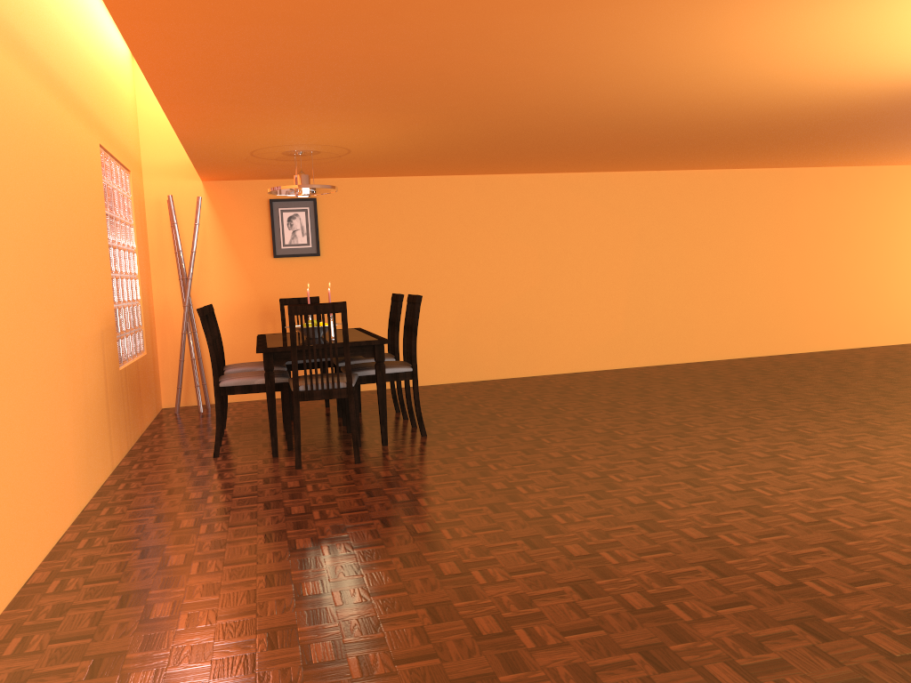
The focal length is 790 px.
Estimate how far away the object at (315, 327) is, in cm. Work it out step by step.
Opposite edges: (282, 326), (337, 336)
Physical size: about 33.1 cm
Size in pixels = sqrt((337 - 282)^2 + (336 - 326)^2) = 56 px
Depth = focal length * physical size / size in pixels = 790 * 33.1 / 56 = 466.9 cm
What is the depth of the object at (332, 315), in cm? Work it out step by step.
Opposite edges: (328, 283), (333, 334)
Physical size: about 28.2 cm
Size in pixels = sqrt((333 - 328)^2 + (334 - 283)^2) = 51 px
Depth = focal length * physical size / size in pixels = 790 * 28.2 / 51 = 436.8 cm
